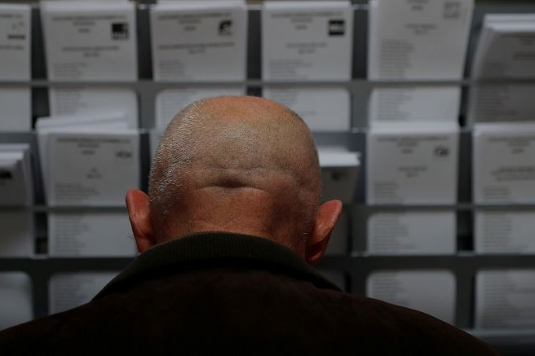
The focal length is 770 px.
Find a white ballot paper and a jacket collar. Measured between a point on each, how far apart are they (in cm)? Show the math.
White ballot paper: at (417, 50), depth: about 97.6 cm
Jacket collar: at (216, 254), depth: about 60.9 cm
Gap in the image plane: about 32.5 cm
Depth gap = 97.6 - 60.9 = 36.7 cm
Straight-line distance = sqrt(gap in the image plane^2 + depth gap^2) = sqrt(32.5^2 + 36.7^2) = 49.0 cm
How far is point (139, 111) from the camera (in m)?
0.986
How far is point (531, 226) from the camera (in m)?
1.012
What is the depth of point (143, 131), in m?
0.969
